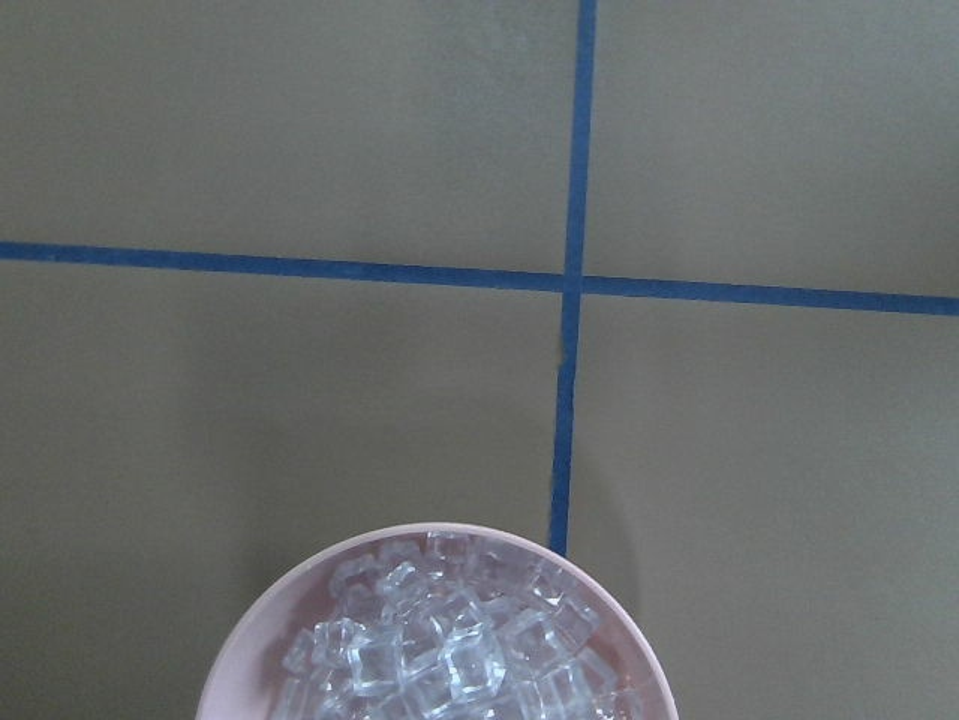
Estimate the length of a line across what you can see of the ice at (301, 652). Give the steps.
Real span ~ 2.1 cm
Opposite edges: (291, 671), (312, 633)
Span in pixels = sqrt((312 - 291)**2 + (671 - 633)**2) = 43 px
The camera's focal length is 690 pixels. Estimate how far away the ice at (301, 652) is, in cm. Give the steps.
Depth = focal length * real span / span in pixels = 690 * 2.1 / 43 = 33.7 cm
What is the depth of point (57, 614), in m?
0.383
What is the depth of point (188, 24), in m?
0.393
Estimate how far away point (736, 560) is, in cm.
38.4
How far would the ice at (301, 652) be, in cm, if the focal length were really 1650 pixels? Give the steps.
Depth = focal length * real span / span in pixels = 1650 * 2.1 / 43 = 80.6 cm
